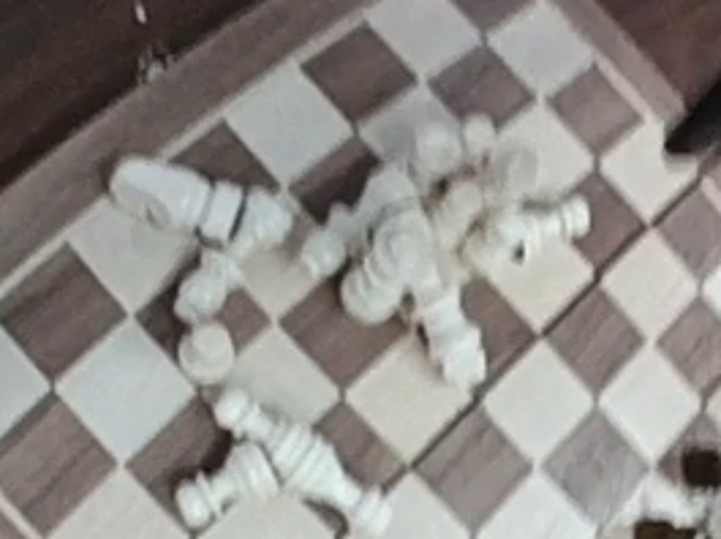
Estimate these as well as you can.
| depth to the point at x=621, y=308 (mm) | 299 |
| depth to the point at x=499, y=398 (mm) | 281 |
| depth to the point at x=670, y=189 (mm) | 318 |
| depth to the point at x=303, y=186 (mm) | 286 |
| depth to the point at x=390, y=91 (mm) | 302 |
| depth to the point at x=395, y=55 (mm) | 306 |
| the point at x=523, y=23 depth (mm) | 322 |
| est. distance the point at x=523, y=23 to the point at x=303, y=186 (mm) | 105 |
